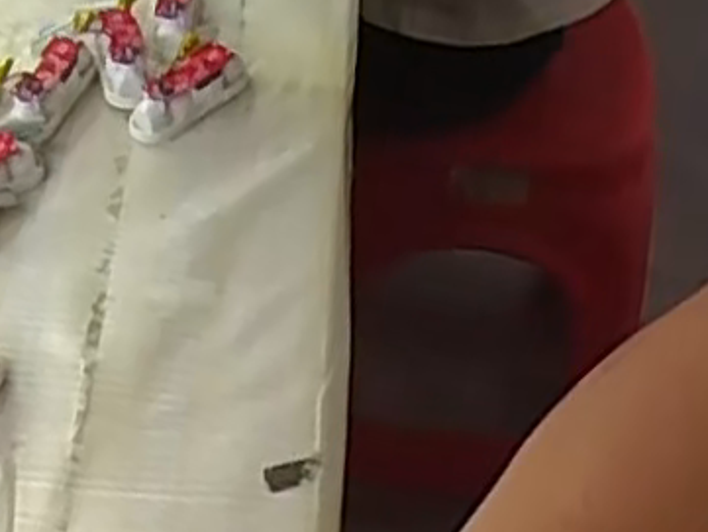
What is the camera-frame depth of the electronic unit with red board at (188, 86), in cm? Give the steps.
Opposite edges: (128, 129), (239, 56)
True span parallel to the image plane ~ 5.8 cm
Span in pixels = sqrt((239 - 128)**2 + (129 - 56)**2) = 133 px
Focal length ~ 1240 px
Depth = focal length * true span / span in pixels = 1240 * 5.8 / 133 = 54.1 cm
